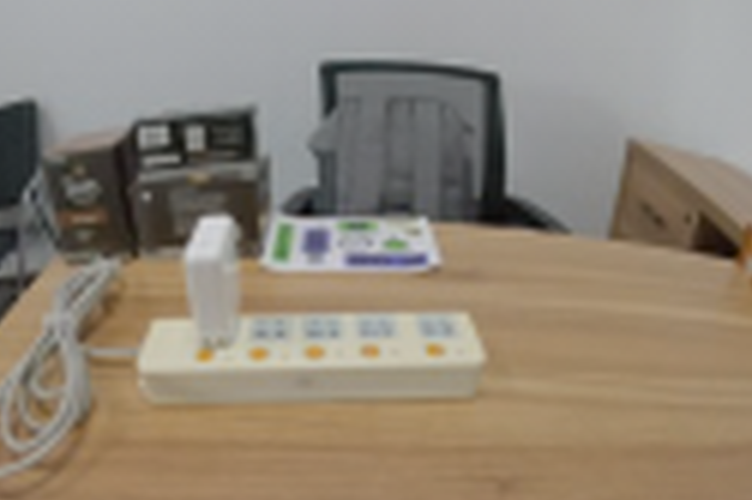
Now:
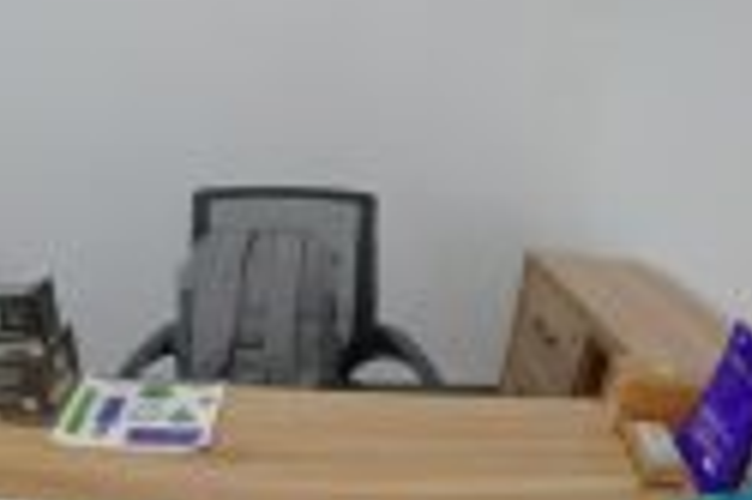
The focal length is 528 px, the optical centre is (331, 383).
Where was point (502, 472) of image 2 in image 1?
[690, 304]
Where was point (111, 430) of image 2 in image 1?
[325, 257]
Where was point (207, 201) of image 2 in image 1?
[334, 74]
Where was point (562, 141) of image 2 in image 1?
[647, 44]
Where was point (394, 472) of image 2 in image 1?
[610, 296]
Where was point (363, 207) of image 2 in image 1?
[489, 85]
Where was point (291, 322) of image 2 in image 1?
[437, 184]
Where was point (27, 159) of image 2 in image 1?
[110, 51]
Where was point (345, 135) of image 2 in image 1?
[446, 23]
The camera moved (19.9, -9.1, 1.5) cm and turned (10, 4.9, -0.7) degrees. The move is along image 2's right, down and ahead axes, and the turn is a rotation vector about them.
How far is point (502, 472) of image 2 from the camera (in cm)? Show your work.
Same point in image 1: (690, 304)
Lens distortion: too large to triangulate
Estimated depth ≈ 54.4 cm
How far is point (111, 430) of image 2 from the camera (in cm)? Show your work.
Same point in image 1: (325, 257)
Lens distortion: too large to triangulate
Estimated depth ≈ 56.8 cm
